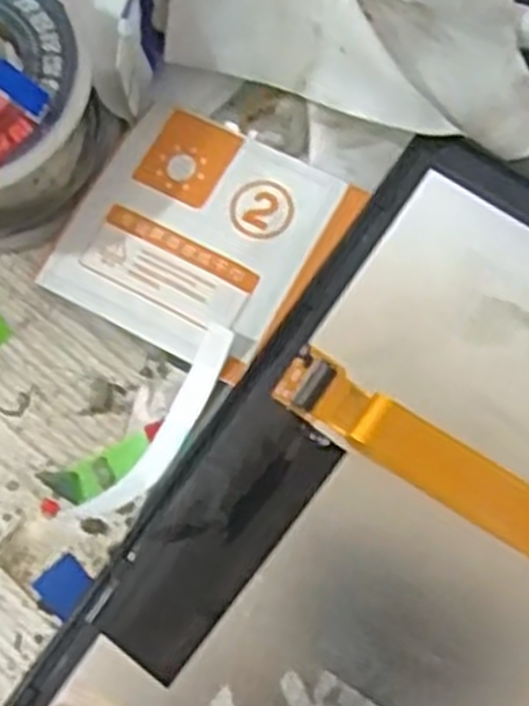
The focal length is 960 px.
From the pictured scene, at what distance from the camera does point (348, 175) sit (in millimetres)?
206

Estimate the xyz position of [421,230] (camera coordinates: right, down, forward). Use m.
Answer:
(0.032, -0.025, 0.192)

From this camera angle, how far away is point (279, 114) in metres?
0.21

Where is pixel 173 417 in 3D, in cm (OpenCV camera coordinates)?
(-1.9, 1.3, 19.7)

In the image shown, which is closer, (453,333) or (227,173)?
(453,333)

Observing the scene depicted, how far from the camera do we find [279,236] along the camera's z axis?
0.20 meters

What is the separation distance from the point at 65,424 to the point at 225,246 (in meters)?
0.05

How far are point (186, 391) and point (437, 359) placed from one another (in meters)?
0.05

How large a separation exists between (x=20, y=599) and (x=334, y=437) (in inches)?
2.87

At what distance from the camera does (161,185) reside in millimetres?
210

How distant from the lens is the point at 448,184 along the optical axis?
0.19 metres

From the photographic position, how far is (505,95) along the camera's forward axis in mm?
201

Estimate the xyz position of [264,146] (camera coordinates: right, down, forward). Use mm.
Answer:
(0, -45, 210)

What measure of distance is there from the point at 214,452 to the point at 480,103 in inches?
3.59

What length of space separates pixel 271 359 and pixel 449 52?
7.6 cm

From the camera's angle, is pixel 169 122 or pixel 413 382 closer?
pixel 413 382

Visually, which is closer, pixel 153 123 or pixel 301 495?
pixel 301 495

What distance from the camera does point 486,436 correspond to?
7.12 inches

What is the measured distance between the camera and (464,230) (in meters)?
0.19

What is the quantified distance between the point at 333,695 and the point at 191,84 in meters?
0.13

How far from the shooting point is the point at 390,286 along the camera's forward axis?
189 millimetres
